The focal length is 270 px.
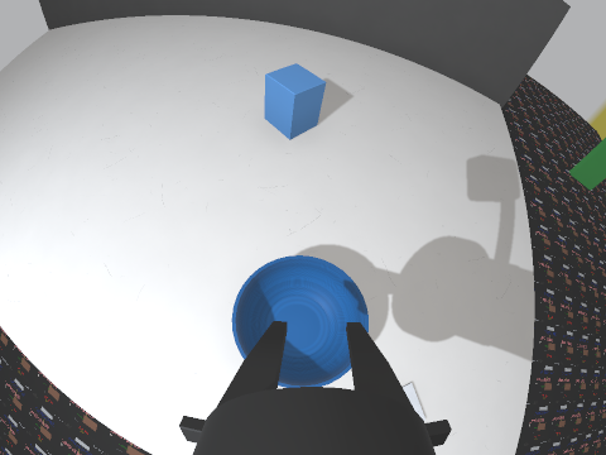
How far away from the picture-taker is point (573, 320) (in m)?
1.12

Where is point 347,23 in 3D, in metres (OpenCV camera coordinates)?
(0.094, -0.460, 0.495)

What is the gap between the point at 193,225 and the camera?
0.29 m

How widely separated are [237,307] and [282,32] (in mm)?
595

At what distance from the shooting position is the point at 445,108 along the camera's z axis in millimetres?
449

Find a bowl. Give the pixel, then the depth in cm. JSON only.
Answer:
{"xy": [307, 314], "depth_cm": 25.5}

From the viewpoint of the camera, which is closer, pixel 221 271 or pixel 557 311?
pixel 221 271

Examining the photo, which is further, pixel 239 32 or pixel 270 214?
pixel 239 32

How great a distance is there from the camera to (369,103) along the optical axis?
418 mm

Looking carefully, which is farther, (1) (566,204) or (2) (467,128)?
(1) (566,204)

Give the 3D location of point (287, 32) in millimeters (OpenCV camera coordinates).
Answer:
(-42, -447, 520)

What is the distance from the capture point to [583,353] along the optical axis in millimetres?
1011

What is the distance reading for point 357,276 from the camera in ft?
0.92

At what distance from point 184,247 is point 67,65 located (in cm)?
68.5

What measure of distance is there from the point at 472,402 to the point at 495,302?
12.9cm

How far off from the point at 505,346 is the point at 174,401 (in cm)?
37.8

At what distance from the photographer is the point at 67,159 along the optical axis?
0.31 meters

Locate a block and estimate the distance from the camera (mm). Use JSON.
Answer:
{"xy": [293, 100], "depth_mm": 297}

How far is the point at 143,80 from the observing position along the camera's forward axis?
15.89 inches
